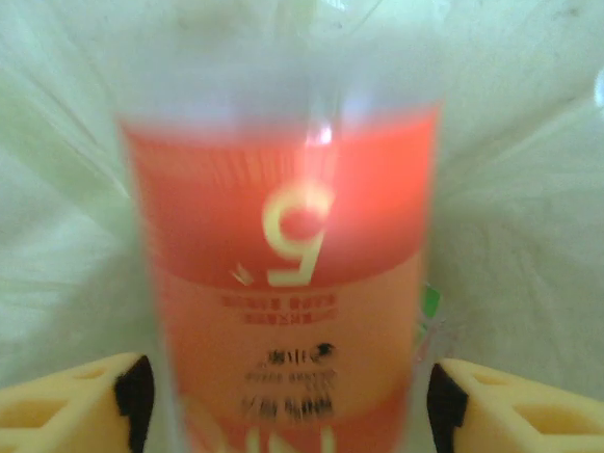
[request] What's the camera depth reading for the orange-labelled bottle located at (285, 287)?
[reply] The camera is separated from the orange-labelled bottle located at (285, 287) by 0.07m.
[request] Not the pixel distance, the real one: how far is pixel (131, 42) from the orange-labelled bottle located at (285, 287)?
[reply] Pixel (131, 42) and the orange-labelled bottle located at (285, 287) sit about 0.11m from each other.
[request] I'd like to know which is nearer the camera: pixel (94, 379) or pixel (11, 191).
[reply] Between pixel (94, 379) and pixel (11, 191), the one more in the foreground is pixel (94, 379).
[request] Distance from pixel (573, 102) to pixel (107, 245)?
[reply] As the crow flies, pixel (107, 245) to pixel (573, 102) is 0.20m.
